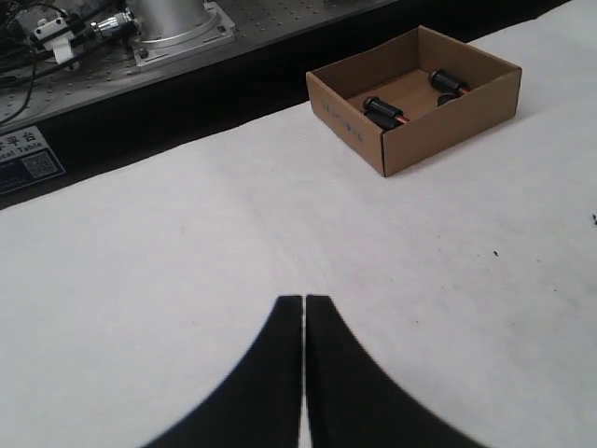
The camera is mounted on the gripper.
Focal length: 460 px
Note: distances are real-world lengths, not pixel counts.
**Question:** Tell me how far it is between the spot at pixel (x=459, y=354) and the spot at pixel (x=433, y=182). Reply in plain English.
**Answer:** Straight-line distance, the spot at pixel (x=459, y=354) to the spot at pixel (x=433, y=182): 0.162 metres.

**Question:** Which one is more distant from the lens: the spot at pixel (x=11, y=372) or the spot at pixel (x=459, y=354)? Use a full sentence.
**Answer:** Between the spot at pixel (x=11, y=372) and the spot at pixel (x=459, y=354), the object deeper in the scene is the spot at pixel (x=11, y=372).

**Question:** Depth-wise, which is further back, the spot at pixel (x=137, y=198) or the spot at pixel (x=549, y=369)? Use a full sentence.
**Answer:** Looking at the spot at pixel (x=137, y=198) and the spot at pixel (x=549, y=369), the one further back is the spot at pixel (x=137, y=198).

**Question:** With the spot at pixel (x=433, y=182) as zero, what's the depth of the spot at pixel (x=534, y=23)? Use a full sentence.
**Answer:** The extra depth of the spot at pixel (x=534, y=23) over the spot at pixel (x=433, y=182) is 0.178 metres.

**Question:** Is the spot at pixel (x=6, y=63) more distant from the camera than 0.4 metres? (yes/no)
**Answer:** Yes

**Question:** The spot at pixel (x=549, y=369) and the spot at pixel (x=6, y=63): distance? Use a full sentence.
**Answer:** The spot at pixel (x=6, y=63) lies at a distance from the spot at pixel (x=549, y=369) of about 0.677 metres.

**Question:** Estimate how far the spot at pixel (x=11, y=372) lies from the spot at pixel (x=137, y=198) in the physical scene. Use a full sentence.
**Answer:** The distance separating the spot at pixel (x=137, y=198) and the spot at pixel (x=11, y=372) is roughly 0.187 metres.

